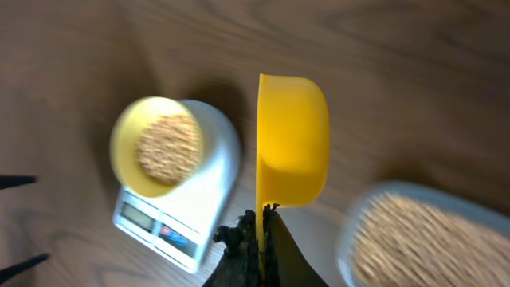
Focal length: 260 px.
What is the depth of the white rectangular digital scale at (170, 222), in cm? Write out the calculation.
Actual size ≈ 21.6 cm
Edge pixels: (148, 246), (227, 120)
Apparent size = √((227 − 148)² + (246 − 120)²) = 149 px
Distance = focal length × actual size / apparent size = 260 × 21.6 / 149 = 37.7 cm
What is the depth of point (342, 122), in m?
0.32
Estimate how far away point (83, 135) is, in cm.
44.5
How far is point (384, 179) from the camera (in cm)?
30.3
